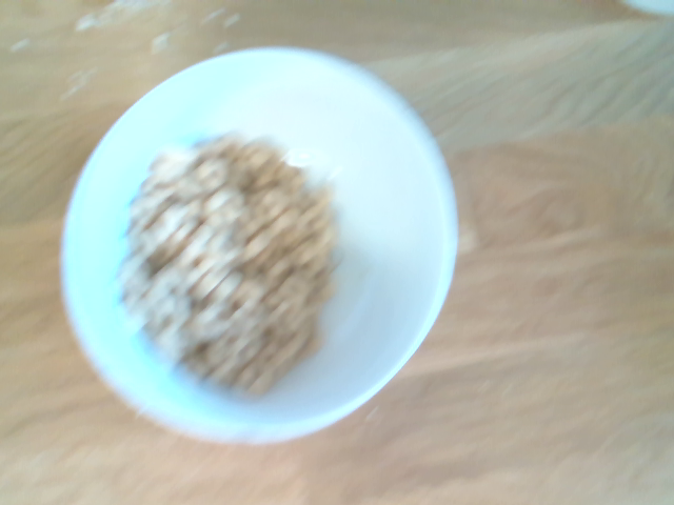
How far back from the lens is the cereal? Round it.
About 11 inches.
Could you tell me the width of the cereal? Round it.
I'd estimate 4 inches.
